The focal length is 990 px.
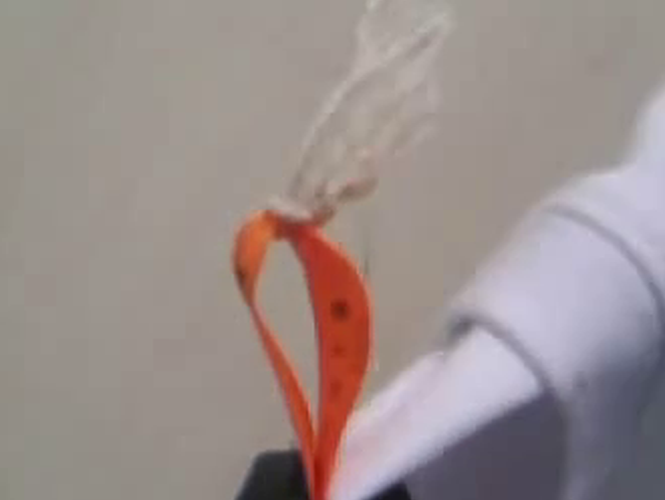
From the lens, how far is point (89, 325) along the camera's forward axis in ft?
1.648

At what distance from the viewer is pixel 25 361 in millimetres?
518

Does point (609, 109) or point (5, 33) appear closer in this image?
point (609, 109)

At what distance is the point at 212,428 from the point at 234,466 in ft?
0.069

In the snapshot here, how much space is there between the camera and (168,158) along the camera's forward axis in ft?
1.602

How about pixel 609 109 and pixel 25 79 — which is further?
pixel 25 79

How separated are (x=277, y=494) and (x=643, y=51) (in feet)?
1.127

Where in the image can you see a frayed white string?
[375,105]

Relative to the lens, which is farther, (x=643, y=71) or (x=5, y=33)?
(x=5, y=33)

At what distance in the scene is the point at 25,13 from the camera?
0.529m

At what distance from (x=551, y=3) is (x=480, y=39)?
0.032m

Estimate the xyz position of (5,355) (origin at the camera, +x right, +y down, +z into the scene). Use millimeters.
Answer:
(-174, 56, 523)

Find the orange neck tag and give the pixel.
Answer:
[315,329]

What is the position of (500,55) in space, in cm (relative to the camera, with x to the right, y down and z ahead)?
(7.1, -8.3, 42.5)

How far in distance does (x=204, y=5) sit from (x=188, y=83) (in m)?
0.039

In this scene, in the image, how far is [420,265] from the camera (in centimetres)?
43.4

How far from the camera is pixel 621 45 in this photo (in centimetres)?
40.6

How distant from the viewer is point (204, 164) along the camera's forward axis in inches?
18.89

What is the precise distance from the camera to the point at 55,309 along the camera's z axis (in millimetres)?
511
